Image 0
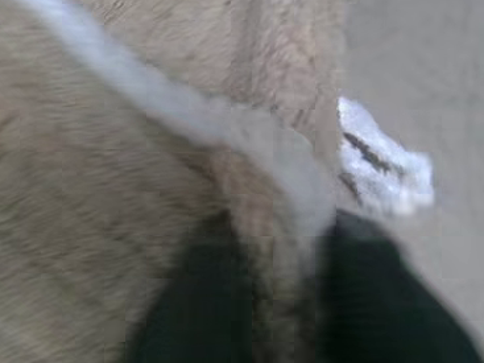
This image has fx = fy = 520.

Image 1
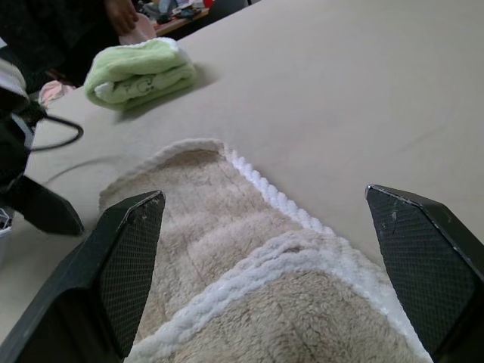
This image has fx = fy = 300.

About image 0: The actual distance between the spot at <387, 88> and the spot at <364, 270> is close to 8 cm.
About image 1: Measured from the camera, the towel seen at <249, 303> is 13 cm away.
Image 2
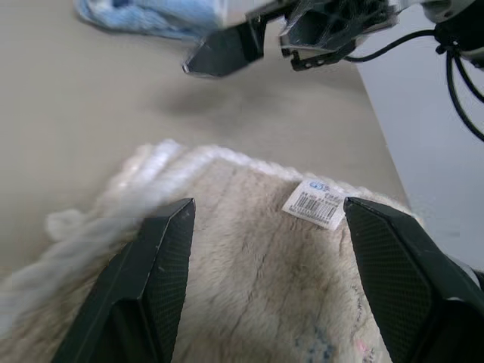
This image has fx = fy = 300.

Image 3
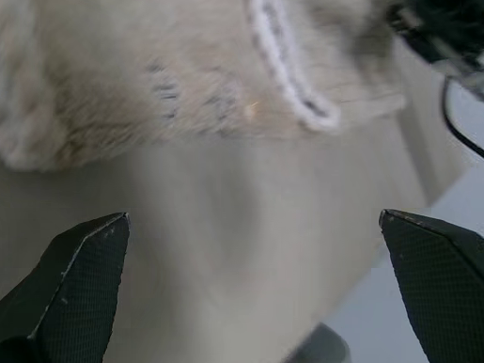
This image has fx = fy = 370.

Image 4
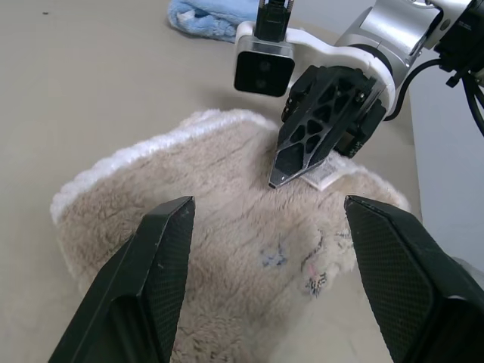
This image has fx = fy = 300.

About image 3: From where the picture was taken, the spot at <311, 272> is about 20 cm away.
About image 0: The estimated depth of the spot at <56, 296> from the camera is 9 cm.
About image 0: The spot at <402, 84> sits 15 cm from the camera.
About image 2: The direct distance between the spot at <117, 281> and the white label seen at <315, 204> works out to 9 cm.
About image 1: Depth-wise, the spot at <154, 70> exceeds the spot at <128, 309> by 32 cm.
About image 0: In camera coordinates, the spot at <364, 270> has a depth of 7 cm.
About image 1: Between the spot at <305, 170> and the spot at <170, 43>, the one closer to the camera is the spot at <305, 170>.
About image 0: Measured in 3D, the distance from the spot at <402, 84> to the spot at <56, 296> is 11 cm.
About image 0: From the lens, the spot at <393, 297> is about 7 cm away.
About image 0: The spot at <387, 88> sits 15 cm from the camera.
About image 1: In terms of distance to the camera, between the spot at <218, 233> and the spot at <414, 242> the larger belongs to the spot at <218, 233>.
